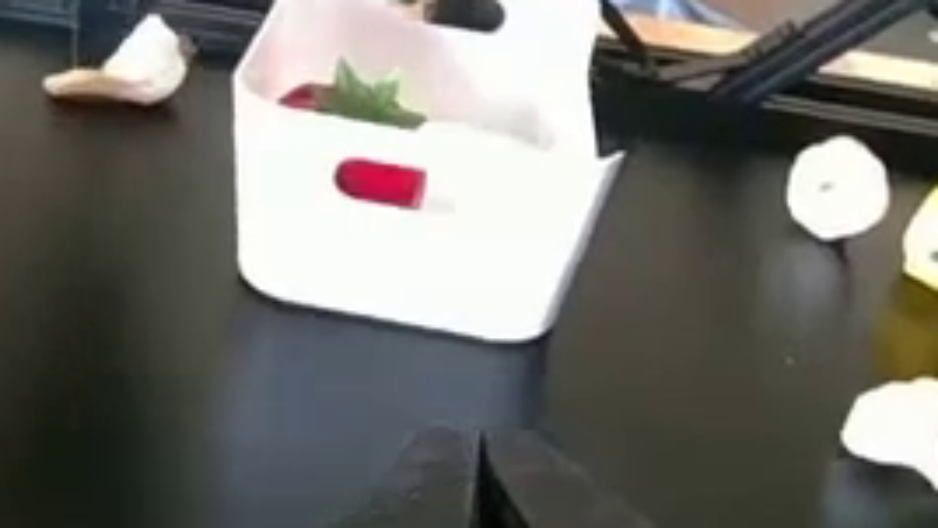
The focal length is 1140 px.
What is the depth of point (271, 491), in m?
0.341
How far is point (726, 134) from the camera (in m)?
0.612
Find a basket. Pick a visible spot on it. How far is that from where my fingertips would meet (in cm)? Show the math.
Where the fingertips would meet: at (483, 483), depth ≈ 11.0 cm
Basket: at (421, 225), depth ≈ 39.4 cm
Forward = object depth - fingertip depth = 39.4 - 11.0 = 28.4 cm
Right of the fingertips ≈ 0.5 cm
Down from the fingertips ≈ -4.0 cm
Straight-line distance = sqrt(forward^2 + right^2 + down^2) = sqrt(28.4^2 + 0.5^2 + (-4.0)^2) = 28.7 cm
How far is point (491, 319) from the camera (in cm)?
41.3
